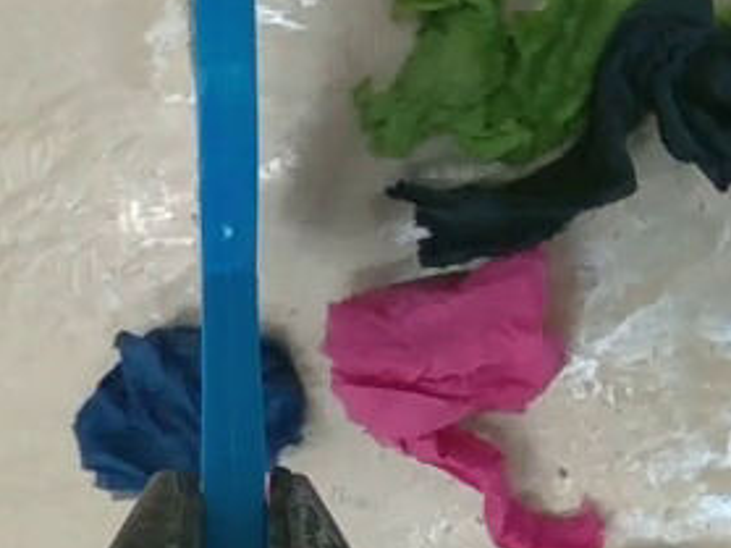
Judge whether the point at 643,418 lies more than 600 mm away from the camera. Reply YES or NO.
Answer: NO.
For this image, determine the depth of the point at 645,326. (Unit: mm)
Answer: 248
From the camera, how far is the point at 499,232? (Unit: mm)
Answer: 241
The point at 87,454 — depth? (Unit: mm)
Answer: 273
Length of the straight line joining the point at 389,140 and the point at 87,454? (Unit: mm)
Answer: 107
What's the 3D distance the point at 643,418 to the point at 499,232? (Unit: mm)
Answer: 53
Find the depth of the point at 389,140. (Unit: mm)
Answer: 243
